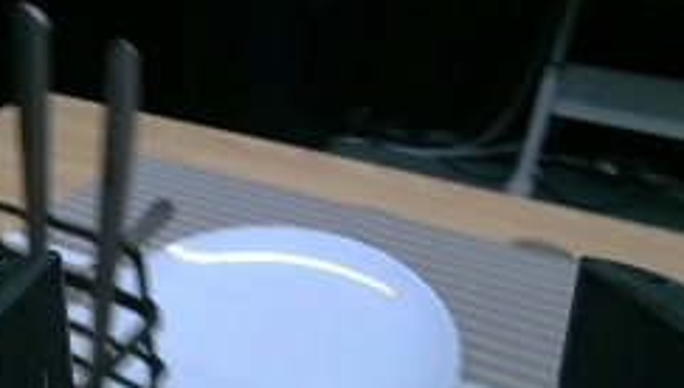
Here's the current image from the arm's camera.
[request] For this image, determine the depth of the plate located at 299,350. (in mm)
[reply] 339 mm.
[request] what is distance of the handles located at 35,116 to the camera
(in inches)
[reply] 6.3 in.
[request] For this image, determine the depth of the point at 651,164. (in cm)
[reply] 204.5 cm.
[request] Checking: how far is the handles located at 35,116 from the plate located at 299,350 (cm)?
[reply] 21.8 cm.
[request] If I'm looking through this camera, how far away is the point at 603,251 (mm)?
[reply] 465 mm.
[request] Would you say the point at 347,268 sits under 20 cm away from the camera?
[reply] No.
